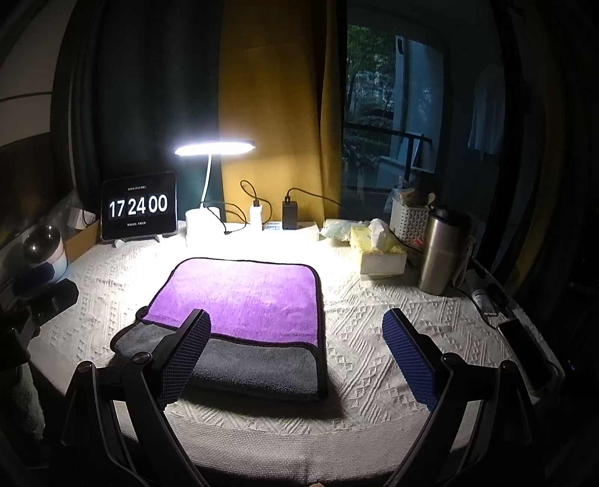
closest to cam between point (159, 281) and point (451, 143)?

Point (159, 281) is in front.

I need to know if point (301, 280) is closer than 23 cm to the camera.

No.

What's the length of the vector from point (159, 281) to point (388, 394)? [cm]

About 45.0 cm.

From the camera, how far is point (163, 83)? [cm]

Looks like 44.8 cm.

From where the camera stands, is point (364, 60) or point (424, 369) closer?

Pretty sure it's point (424, 369).

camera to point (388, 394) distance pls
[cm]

It's roughly 22.7 cm from the lens.

